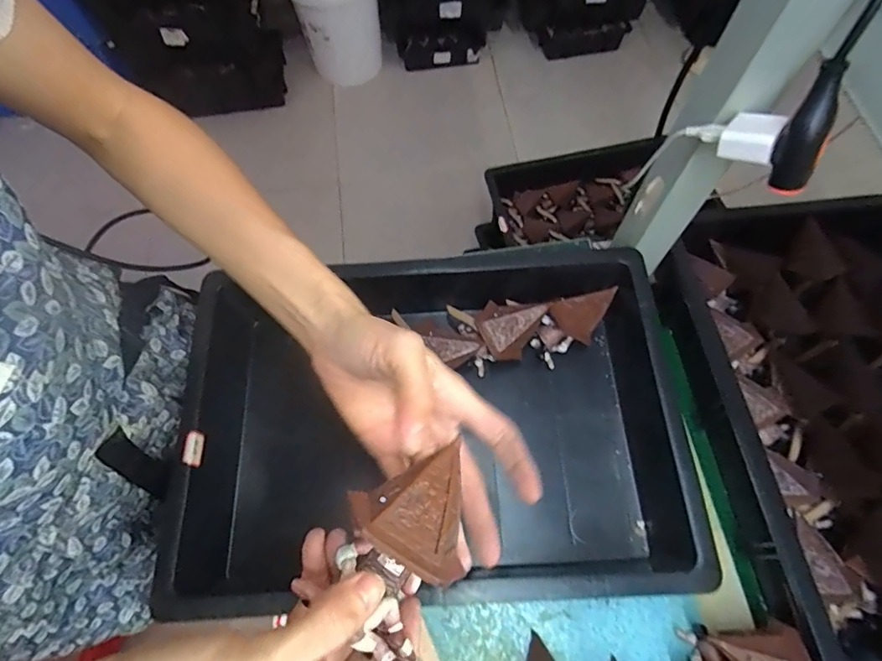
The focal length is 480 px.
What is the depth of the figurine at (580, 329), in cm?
53.0
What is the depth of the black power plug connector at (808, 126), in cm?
29.9
